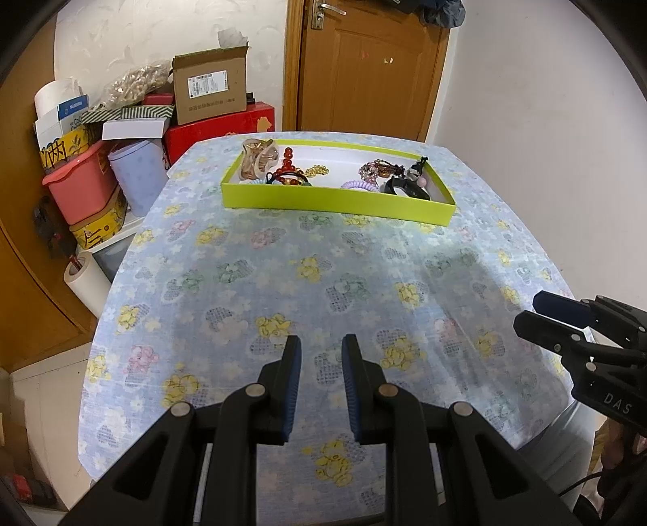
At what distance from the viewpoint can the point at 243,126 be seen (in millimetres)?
723

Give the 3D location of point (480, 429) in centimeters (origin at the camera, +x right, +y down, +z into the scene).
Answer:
(4.7, 4.5, 5.1)

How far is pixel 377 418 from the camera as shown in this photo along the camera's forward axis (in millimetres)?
66

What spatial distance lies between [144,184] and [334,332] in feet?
2.539

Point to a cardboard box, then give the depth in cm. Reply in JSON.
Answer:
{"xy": [210, 83], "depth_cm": 55.5}

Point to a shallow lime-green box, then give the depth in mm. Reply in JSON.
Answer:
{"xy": [336, 201], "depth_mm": 262}

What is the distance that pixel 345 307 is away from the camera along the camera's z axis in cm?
19.5

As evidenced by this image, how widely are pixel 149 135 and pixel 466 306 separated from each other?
820 millimetres

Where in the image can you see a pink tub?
(81,186)

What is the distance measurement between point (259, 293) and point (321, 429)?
115 millimetres

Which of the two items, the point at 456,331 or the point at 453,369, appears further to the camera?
the point at 456,331

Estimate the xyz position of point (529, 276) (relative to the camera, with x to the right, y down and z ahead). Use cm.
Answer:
(27.4, -0.1, 23.8)

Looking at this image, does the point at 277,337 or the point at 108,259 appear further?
the point at 108,259

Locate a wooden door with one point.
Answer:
(364, 65)

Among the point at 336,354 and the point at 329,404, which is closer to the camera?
the point at 329,404

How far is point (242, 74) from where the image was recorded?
58.4 cm

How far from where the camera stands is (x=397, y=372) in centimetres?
16.2

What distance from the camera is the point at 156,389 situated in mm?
136

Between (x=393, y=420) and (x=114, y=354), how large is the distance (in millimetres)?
208

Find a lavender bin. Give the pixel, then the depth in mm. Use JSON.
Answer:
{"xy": [140, 174], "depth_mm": 567}

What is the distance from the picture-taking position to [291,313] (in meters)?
0.188

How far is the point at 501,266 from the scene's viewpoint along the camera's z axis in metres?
0.244

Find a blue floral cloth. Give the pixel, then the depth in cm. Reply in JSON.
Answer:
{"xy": [283, 283], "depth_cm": 20.5}
